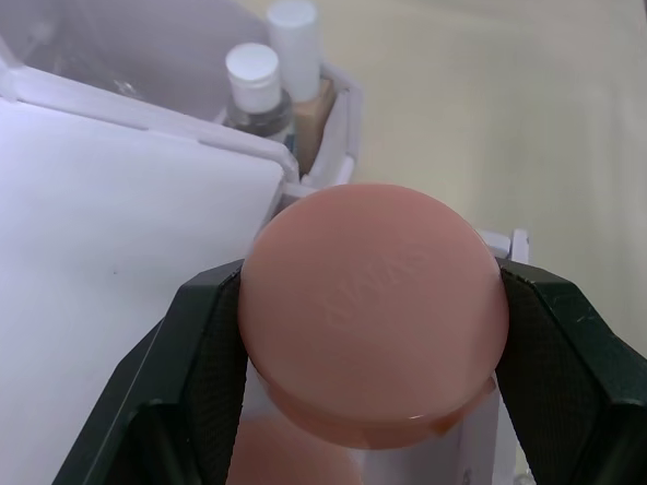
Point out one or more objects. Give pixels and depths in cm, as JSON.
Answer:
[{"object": "pink makeup sponge", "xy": [372, 308], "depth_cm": 7.7}]

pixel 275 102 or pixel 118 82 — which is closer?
pixel 275 102

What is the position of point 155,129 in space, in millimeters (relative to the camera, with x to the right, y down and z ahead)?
(-60, -40, 151)

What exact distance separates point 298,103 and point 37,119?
0.12 m

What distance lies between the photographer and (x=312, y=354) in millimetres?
73

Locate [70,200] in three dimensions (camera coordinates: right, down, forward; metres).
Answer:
(-0.081, -0.013, 0.135)

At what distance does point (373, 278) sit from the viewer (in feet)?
0.27

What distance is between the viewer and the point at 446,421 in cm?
7.1

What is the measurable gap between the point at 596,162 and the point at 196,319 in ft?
1.09

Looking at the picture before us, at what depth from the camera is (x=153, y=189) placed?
13.8cm

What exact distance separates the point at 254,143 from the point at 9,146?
87mm

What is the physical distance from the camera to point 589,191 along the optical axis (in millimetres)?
292

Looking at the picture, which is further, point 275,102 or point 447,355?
point 275,102

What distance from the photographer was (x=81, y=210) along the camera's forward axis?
13.4 cm

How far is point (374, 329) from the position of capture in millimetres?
75

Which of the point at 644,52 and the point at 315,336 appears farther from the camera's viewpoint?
the point at 644,52

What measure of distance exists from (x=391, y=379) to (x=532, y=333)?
0.082 ft

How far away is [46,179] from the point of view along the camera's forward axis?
14.0 centimetres
